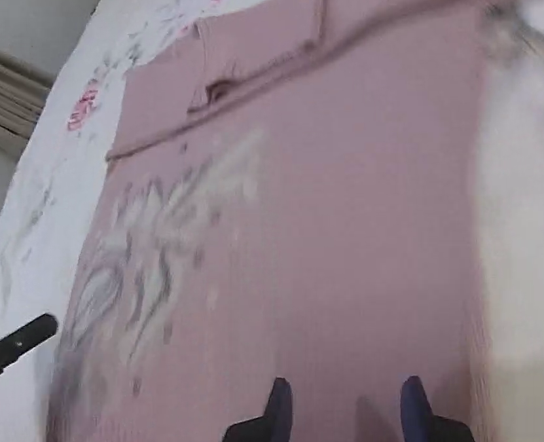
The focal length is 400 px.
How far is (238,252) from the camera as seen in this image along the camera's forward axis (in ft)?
0.834

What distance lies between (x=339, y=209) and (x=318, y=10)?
21.7 cm

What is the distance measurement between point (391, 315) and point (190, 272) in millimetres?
160

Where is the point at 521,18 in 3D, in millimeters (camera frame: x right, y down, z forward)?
(136, -127, 181)

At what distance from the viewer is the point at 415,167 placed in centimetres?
18.6

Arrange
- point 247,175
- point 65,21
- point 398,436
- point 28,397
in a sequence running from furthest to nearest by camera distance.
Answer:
point 65,21, point 28,397, point 247,175, point 398,436

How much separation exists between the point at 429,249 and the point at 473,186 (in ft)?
0.113

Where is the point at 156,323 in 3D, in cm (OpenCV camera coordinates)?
(-8.7, 7.2, 28.3)

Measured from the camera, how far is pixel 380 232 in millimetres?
185

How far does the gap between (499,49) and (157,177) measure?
12.19 inches

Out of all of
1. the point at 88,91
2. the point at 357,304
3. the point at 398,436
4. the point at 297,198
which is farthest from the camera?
the point at 88,91

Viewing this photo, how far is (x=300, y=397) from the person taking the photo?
181 mm

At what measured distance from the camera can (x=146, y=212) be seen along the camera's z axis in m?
0.362

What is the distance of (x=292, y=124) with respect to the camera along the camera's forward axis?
0.274 m

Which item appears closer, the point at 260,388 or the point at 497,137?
the point at 497,137

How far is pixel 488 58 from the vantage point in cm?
18.1

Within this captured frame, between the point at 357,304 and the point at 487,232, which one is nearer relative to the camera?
the point at 487,232

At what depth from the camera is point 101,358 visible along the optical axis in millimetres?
316

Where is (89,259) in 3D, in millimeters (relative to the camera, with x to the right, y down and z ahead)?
(-198, 34, 401)

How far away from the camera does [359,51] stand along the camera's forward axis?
0.261 metres

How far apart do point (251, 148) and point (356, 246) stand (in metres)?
0.135

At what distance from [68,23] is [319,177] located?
1811mm

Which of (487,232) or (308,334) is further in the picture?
(308,334)
